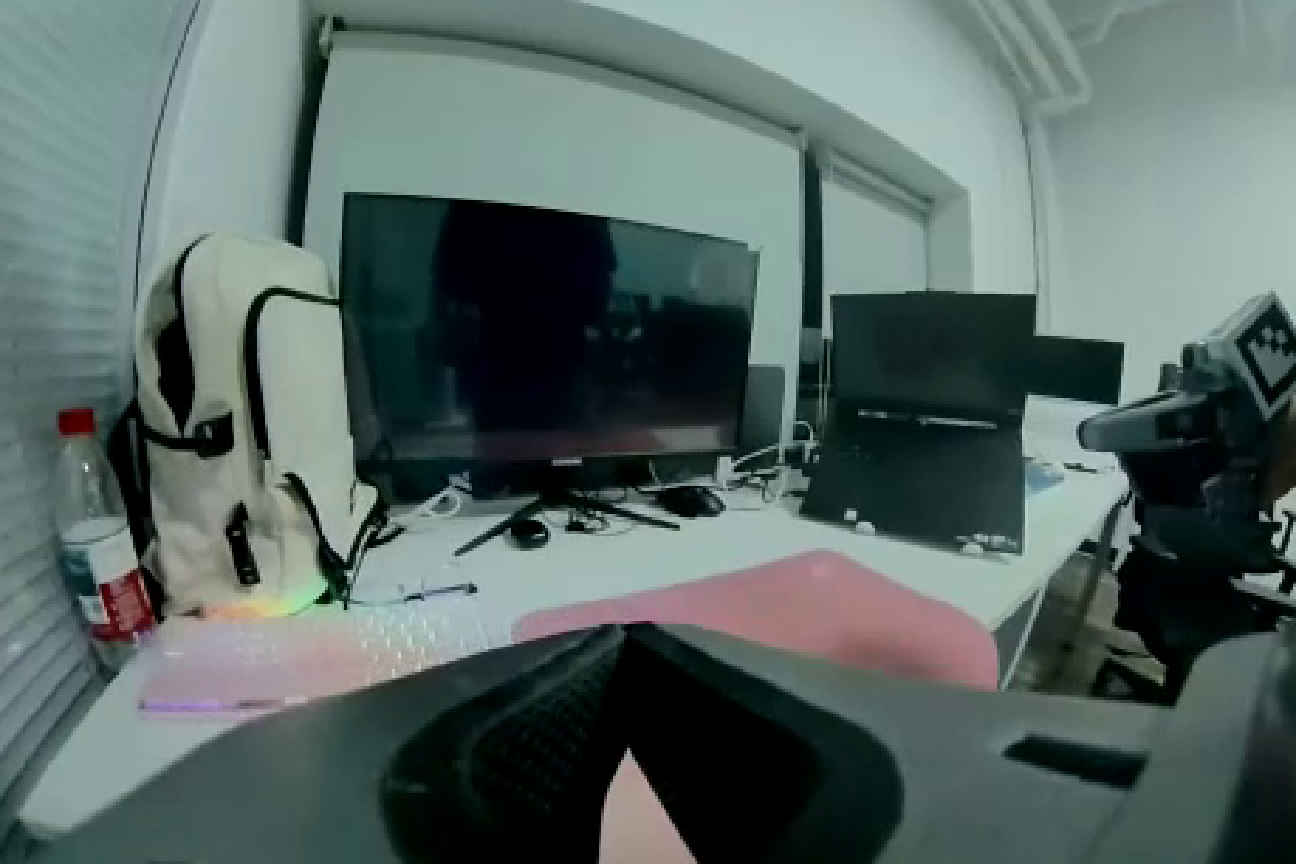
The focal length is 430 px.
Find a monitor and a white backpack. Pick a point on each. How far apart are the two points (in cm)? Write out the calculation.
Monitor: at (509, 331), depth ~ 55.7 cm
White backpack: at (264, 512), depth ~ 33.4 cm
Difference across the image ~ 28.1 cm
Depth difference = 55.7 - 33.4 = 22.3 cm
Distance = sqrt(difference across the image**2 + depth difference**2) = sqrt(28.1**2 + 22.3**2) = 35.9 cm
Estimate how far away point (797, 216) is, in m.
1.159
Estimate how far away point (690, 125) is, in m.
0.986
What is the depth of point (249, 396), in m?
0.312
